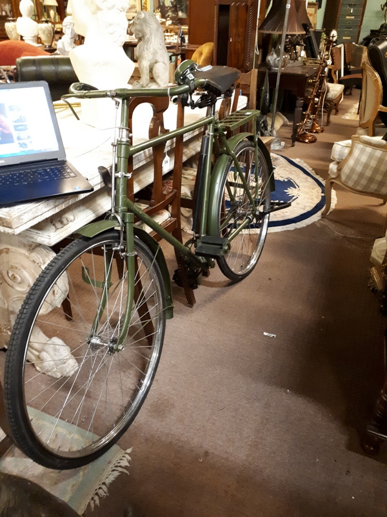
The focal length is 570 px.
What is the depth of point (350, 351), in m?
2.122
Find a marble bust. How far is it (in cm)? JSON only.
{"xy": [67, 37], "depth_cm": 432.6}
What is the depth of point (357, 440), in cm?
179.5
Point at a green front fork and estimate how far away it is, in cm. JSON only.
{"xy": [128, 282], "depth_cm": 164.7}
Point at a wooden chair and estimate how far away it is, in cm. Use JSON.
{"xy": [155, 188], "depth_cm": 194.6}
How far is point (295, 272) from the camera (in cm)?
261.3
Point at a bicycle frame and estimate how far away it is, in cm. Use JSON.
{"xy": [133, 209], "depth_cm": 165.0}
